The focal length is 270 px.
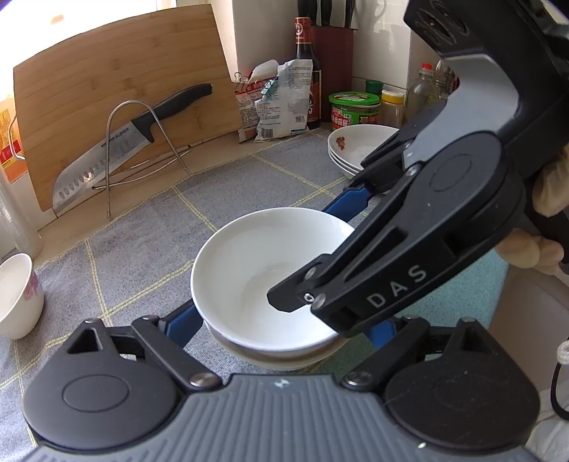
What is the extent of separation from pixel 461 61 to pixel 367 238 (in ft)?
0.310

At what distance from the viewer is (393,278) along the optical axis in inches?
2.81

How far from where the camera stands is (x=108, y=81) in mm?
275

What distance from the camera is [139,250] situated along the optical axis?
11.06 inches

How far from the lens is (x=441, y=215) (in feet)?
0.199

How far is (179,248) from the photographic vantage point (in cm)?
28.2

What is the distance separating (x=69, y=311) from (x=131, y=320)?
0.090m

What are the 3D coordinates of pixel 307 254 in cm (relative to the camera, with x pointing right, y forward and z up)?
(1.9, 19.2, -1.2)

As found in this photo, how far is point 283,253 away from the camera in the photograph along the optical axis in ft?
0.643

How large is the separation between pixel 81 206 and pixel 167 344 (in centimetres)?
43.6

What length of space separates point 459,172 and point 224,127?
0.394 m

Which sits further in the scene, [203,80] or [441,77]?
[441,77]

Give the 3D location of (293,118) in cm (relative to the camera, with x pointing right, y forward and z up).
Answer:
(2.4, 46.6, 22.7)

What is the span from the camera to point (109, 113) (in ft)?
0.956

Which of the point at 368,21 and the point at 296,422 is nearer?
the point at 296,422

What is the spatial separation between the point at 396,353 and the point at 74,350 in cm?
10.3

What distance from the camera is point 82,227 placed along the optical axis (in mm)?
322

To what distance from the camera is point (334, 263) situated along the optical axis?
97 millimetres

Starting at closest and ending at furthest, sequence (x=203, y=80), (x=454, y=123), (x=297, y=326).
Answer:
1. (x=454, y=123)
2. (x=297, y=326)
3. (x=203, y=80)

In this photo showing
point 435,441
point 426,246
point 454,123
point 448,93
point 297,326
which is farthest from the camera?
point 448,93

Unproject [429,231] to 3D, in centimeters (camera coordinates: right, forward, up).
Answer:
(3.9, 6.2, 0.2)

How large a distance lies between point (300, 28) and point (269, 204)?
36.7 cm

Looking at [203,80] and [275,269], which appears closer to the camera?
[275,269]
